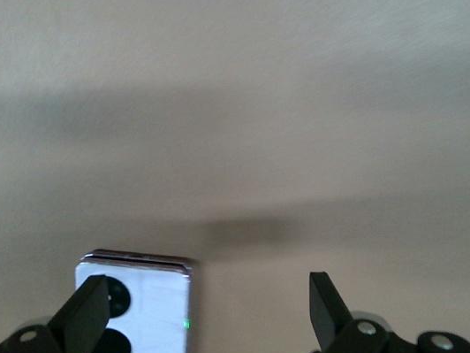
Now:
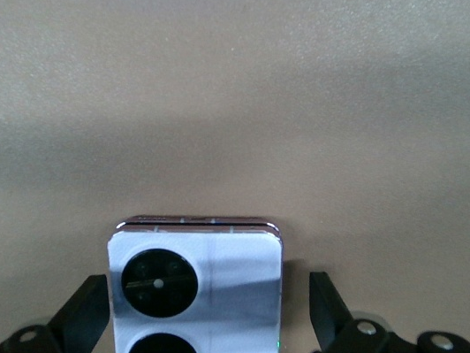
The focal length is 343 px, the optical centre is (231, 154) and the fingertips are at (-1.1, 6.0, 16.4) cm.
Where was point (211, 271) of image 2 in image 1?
[141, 293]
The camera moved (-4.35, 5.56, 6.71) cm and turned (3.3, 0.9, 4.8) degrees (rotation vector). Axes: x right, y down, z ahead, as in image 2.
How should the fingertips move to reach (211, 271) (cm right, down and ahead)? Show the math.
In image 1: (141, 293)
Lens distortion: small
With the camera's turn undone = (141, 293) rotated by (-3.3, -0.9, -4.8) degrees = (146, 325)
Shift in x = 146 - 211 = -65 px
Pixels from centre = 146 - 231 = -85 px
Depth = (focal length * move right - pixels from centre * move ahead) / shift = (343 * (-4.35) - (-85) * 6.71) / (-65) = (-1492.05 - (-570.35)) / (-65) = -921.7 / (-65) = 14.2 cm
Right of the camera = (x - centre x) * depth / focal length = (211 - 231) * 14.2 / 343 = -0.8 cm
Down from the camera = (y - centre y) * depth / focal length = (271 - 154) * 14.2 / 343 = 4.8 cm
Offset = (right, down, depth) - fingertips = (-0.8, 4.8, 14.2) - (-1.1, 6.0, 16.4) = (0.3, -1.2, -2.2) cm
Would the fingertips close on that exact spot? maybe
